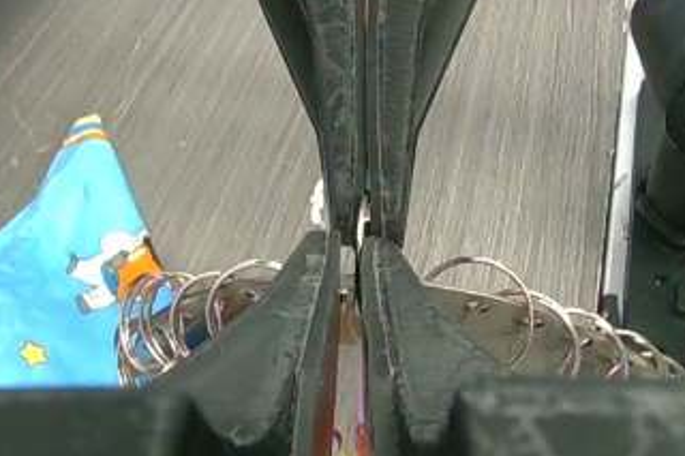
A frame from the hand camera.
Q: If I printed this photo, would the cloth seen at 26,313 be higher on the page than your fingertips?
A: No.
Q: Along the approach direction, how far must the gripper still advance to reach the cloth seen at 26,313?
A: Close to 104 mm.
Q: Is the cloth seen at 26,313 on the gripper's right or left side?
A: I'd say left.
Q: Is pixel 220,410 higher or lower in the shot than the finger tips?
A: In the shot, pixel 220,410 appears lower than the finger tips.
